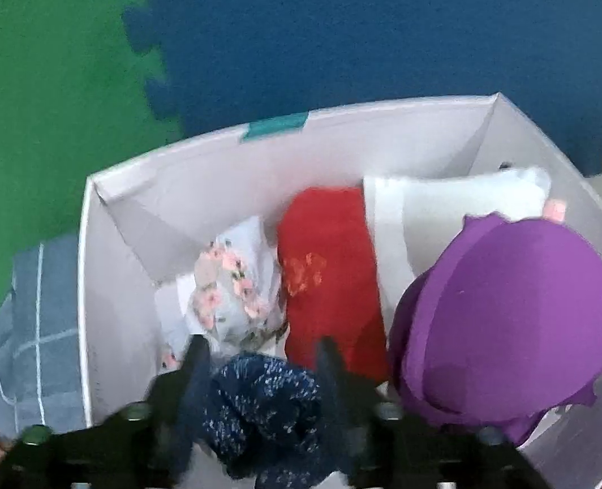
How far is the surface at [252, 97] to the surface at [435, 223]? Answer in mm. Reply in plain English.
The vector from the surface at [252, 97] to the surface at [435, 223] has a length of 208 mm.
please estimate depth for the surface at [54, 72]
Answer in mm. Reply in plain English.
In camera coordinates, the surface at [54, 72] has a depth of 220 mm.
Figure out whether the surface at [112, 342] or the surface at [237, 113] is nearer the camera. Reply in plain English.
In this photo, of the surface at [237, 113] and the surface at [112, 342], the one closer to the camera is the surface at [112, 342].
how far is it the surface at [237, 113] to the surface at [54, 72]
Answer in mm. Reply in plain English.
In the real scene, the surface at [237, 113] and the surface at [54, 72] are separated by 184 mm, point to point.
